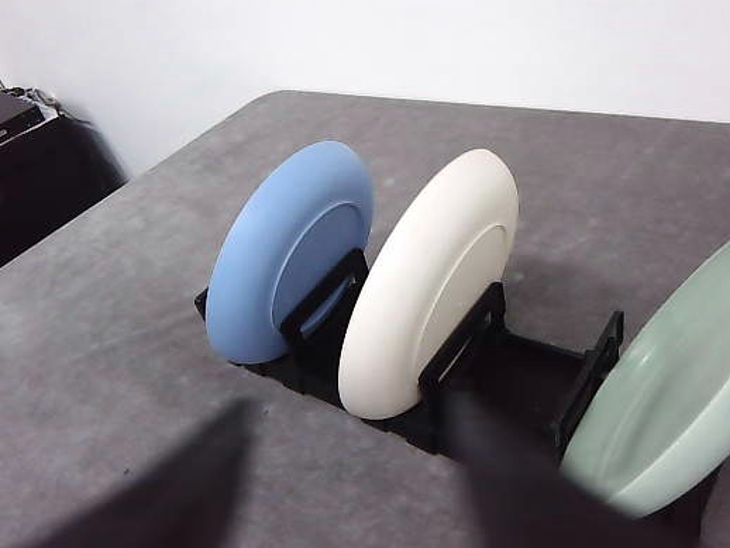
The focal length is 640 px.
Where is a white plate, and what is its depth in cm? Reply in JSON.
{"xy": [448, 244], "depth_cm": 36.6}
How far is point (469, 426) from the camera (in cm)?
10.9
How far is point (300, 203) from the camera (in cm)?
45.1
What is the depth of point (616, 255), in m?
0.564
